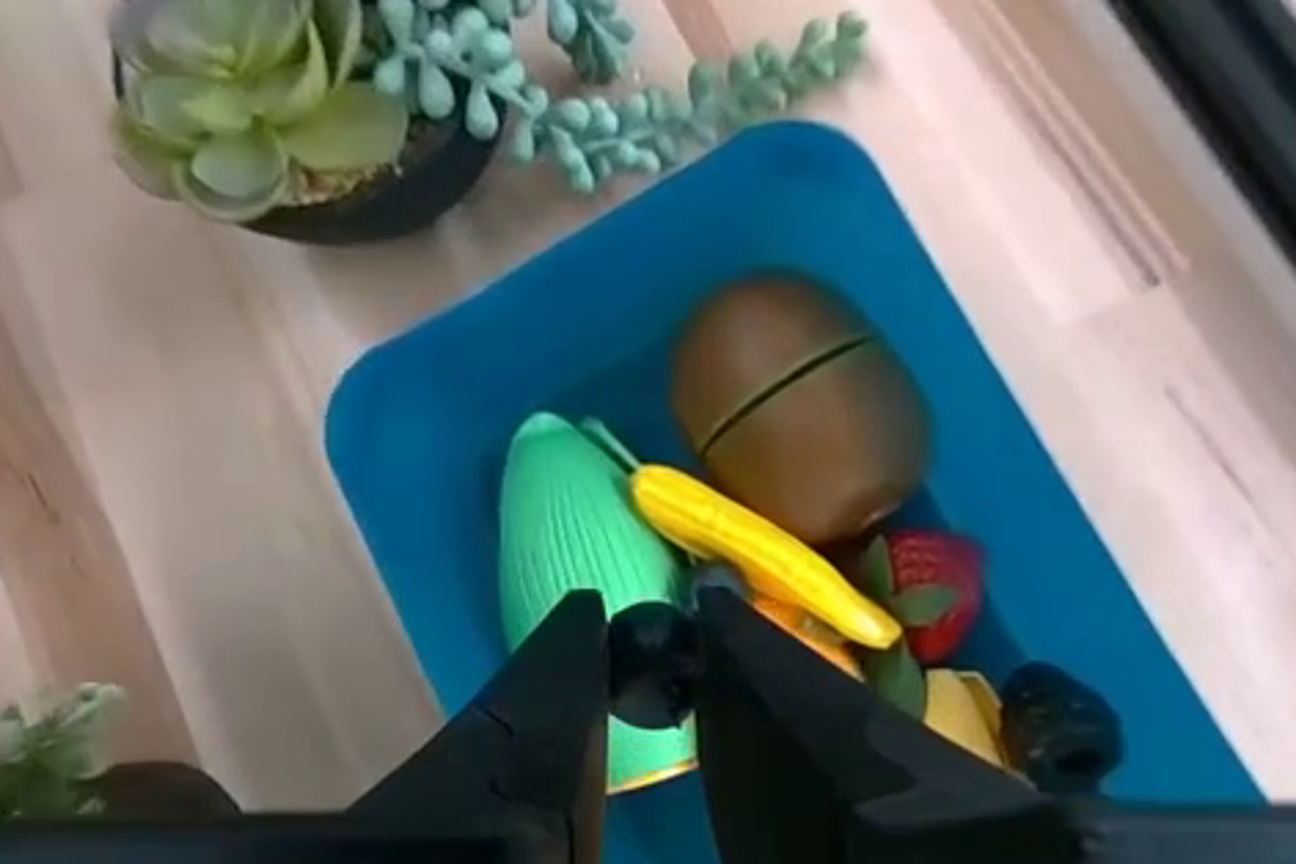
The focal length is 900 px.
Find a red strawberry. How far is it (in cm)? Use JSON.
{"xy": [920, 568], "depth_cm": 19.7}
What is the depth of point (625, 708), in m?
0.103
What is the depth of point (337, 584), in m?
0.262
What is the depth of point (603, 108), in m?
0.227
